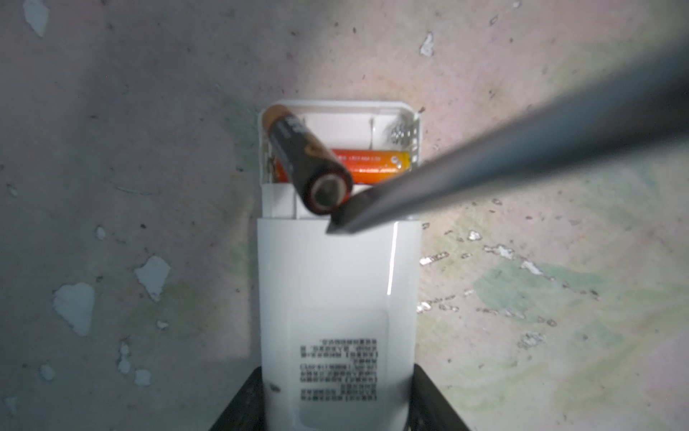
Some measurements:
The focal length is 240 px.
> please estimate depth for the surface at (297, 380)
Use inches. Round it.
3 in
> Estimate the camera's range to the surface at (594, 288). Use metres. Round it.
0.09 m
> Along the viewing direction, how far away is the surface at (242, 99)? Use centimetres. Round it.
9 cm
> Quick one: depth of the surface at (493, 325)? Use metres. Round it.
0.10 m
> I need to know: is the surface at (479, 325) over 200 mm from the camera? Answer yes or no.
No
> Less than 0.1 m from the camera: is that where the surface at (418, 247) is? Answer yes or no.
Yes
